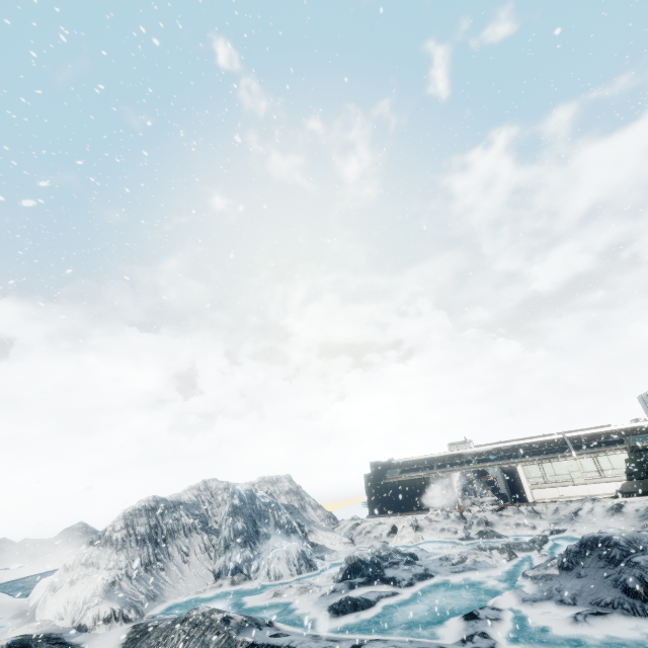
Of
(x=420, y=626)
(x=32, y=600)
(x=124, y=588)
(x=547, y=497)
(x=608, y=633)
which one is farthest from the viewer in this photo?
(x=547, y=497)

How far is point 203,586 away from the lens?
18672mm

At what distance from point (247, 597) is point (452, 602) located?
9.71m

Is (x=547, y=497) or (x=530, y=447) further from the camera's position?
(x=530, y=447)

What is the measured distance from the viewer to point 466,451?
31453 millimetres

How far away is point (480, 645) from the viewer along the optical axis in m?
8.88

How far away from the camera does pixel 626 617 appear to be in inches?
372

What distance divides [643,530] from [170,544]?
2724 centimetres

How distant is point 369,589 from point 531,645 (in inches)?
293

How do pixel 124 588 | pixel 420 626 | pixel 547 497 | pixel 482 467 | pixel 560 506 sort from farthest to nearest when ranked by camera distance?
pixel 482 467 > pixel 547 497 > pixel 560 506 > pixel 124 588 > pixel 420 626

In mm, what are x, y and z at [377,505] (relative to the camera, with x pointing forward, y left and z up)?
(31328, -5140, -17573)

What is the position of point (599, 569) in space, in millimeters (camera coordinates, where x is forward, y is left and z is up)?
(11539, -9826, -8744)

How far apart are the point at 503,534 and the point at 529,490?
619 centimetres

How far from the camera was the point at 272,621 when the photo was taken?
42.9 feet

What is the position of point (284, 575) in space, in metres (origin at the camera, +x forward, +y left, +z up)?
(18.11, 2.24, -14.06)

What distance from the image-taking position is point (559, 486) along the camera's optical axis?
24.7 m

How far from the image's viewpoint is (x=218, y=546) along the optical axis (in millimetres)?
21812

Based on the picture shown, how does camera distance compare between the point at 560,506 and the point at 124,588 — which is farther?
the point at 560,506

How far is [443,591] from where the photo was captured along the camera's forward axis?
1393cm

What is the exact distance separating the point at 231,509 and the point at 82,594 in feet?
31.1

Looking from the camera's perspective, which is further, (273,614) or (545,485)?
(545,485)

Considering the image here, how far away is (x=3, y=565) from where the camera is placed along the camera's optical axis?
39594 mm

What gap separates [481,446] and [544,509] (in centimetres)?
1021
